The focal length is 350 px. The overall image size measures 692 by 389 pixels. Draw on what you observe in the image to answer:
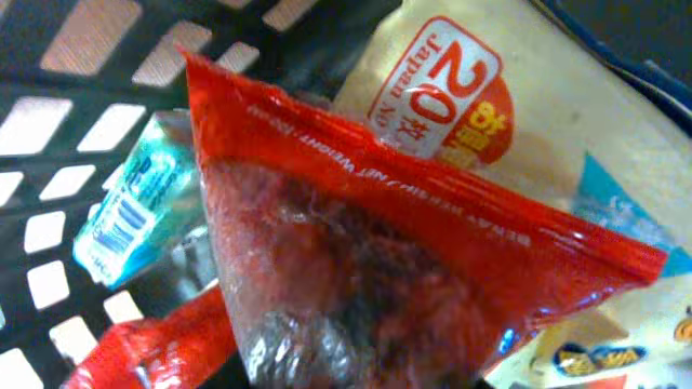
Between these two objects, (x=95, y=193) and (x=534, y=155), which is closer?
(x=534, y=155)

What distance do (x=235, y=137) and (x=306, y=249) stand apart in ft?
0.111

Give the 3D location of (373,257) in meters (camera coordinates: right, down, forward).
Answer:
(0.006, 0.013, 0.075)

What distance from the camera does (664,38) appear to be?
99 millimetres

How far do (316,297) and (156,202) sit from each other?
67mm

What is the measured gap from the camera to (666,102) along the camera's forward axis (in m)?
0.097

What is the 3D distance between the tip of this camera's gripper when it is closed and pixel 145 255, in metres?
0.076

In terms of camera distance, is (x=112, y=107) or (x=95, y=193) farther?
(x=95, y=193)

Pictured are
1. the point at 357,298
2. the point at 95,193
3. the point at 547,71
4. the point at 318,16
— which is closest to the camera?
the point at 357,298

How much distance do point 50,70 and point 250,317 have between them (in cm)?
7.6

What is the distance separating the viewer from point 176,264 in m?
0.187

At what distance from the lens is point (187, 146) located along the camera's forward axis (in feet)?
0.333

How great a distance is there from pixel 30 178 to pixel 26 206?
0.066 feet

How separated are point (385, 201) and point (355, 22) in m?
0.076

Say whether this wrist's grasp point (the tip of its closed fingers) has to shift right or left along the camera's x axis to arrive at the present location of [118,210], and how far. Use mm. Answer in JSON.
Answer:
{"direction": "left", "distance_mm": 73}

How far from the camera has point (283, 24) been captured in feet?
0.377

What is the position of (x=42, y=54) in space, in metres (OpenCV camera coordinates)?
(-0.068, -0.032, 0.078)

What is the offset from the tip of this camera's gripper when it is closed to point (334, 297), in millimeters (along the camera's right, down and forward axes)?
(-2, -14, -26)

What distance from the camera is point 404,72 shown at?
0.324ft

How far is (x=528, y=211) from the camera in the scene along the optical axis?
0.078 meters

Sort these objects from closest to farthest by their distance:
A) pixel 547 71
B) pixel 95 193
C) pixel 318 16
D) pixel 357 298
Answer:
pixel 357 298, pixel 547 71, pixel 318 16, pixel 95 193

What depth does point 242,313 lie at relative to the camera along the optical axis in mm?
70

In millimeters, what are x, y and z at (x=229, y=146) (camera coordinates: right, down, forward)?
(-29, -12, 85)

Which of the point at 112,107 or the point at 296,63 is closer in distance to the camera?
the point at 112,107

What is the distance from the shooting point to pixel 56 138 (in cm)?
10.5

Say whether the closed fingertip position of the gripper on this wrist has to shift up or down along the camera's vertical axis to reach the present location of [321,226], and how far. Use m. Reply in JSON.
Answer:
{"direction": "up", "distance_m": 0.027}

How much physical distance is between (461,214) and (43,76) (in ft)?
0.341
